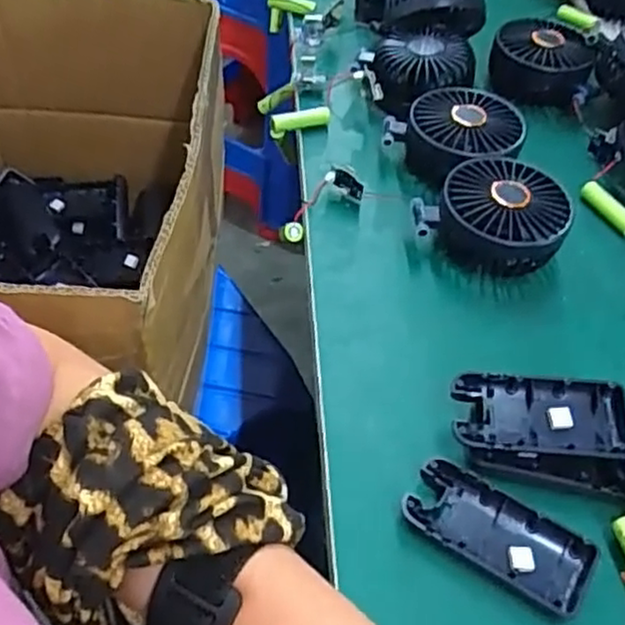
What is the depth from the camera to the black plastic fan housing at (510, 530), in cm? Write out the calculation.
Edge pixels: (404, 497), (581, 599)
True size across the line of sight ≈ 10.5 cm
Size in the image = √((581 − 404)² + (599 − 497)²) = 204 px
Focal length ≈ 690 px
Depth = focal length × true size ÷ size in the image = 690 × 10.5 ÷ 204 = 35.5 cm
